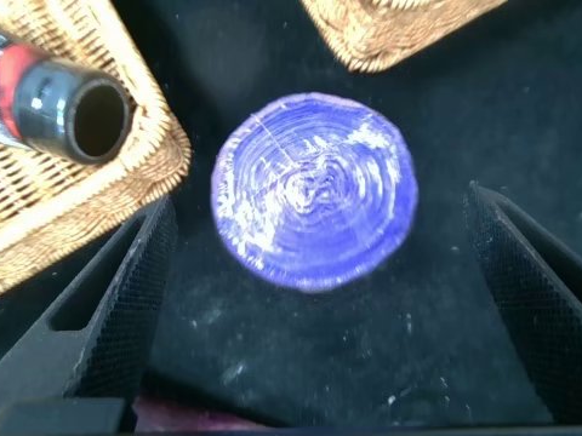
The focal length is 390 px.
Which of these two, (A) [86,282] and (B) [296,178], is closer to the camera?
(A) [86,282]

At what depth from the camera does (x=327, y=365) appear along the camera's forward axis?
224 mm

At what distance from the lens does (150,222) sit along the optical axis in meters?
0.103

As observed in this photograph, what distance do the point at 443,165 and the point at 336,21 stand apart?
0.107 metres

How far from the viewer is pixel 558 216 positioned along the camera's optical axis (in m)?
0.243

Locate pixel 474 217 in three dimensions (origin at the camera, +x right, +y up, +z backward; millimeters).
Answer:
(54, 0, -116)

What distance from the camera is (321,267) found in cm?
11.9

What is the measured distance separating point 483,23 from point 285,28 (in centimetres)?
12.9

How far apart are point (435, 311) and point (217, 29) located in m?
0.217

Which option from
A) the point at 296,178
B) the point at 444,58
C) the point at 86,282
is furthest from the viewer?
the point at 444,58

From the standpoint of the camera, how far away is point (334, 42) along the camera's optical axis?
23.5 cm

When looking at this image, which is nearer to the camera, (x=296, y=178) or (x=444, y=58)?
(x=296, y=178)

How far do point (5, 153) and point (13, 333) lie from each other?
102 mm

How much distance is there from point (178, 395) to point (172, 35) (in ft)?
0.701

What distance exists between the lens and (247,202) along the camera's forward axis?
0.120m

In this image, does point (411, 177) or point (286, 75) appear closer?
point (411, 177)

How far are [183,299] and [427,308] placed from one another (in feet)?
0.466

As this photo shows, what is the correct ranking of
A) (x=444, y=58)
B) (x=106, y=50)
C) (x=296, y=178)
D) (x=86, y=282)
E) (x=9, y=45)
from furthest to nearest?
(x=444, y=58) → (x=106, y=50) → (x=9, y=45) → (x=296, y=178) → (x=86, y=282)

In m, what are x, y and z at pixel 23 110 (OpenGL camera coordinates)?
(-0.124, 0.050, -0.178)

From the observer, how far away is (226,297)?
8.86 inches

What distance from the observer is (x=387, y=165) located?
0.399ft

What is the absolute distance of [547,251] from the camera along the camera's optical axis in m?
0.093

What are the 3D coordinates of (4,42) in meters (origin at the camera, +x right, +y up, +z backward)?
(-0.143, 0.088, -0.192)
